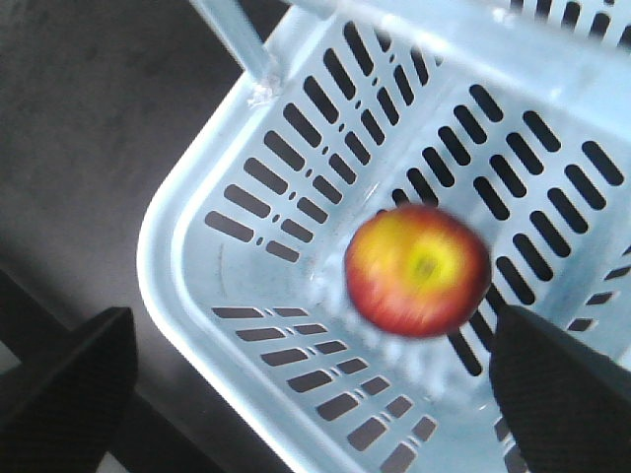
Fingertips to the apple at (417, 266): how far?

5.8 inches

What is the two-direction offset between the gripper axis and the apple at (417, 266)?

right by 2.2 inches, then down by 1.7 inches

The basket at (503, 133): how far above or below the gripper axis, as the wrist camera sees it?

up by 0.4 inches

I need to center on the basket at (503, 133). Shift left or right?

right

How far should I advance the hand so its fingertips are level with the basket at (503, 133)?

8.7 inches

